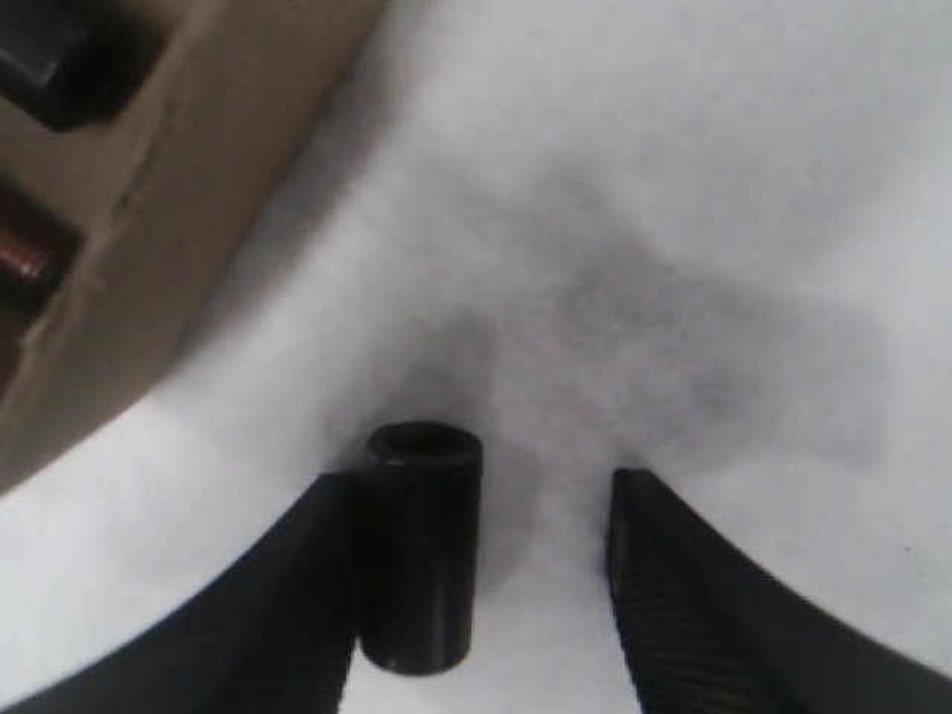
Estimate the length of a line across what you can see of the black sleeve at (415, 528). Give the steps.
Actual size ≈ 3.9 cm
Endpoints: (406, 674), (422, 423)
Apparent size = √((422 − 406)² + (674 − 423)²) = 252 px
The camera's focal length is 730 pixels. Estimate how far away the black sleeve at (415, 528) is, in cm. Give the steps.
Depth = focal length × actual size / apparent size = 730 × 3.9 / 252 = 11.3 cm
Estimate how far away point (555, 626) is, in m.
0.14
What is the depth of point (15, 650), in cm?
13.9
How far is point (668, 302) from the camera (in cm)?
12.5
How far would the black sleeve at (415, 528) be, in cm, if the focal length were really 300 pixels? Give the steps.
Depth = focal length × actual size / apparent size = 300 × 3.9 / 252 = 4.6 cm
